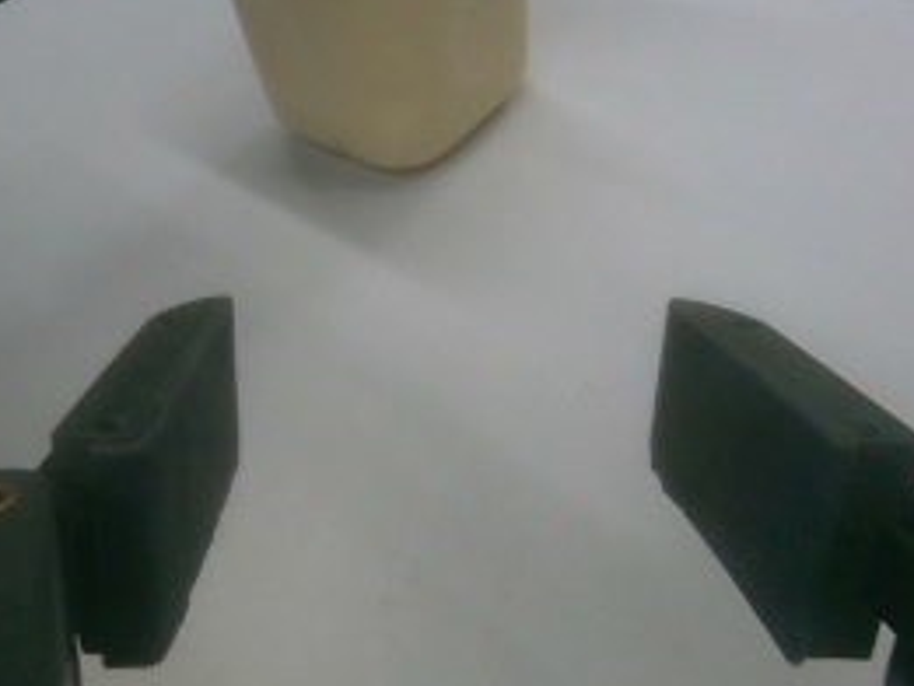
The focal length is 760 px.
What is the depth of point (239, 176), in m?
0.299
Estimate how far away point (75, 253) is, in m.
0.286
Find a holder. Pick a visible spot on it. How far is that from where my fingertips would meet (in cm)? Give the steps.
Where the fingertips would meet: at (437, 341), depth: about 11.2 cm
Holder: at (379, 12), depth: about 22.6 cm
Ahead = object depth - fingertip depth = 22.6 - 11.2 = 11.4 cm
Right of the fingertips: about -0.8 cm
Down from the fingertips: about -9.1 cm
Distance = sqrt(ahead^2 + right^2 + down^2) = sqrt(11.4^2 + (-0.8)^2 + (-9.1)^2) = 14.6 cm
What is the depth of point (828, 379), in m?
0.078
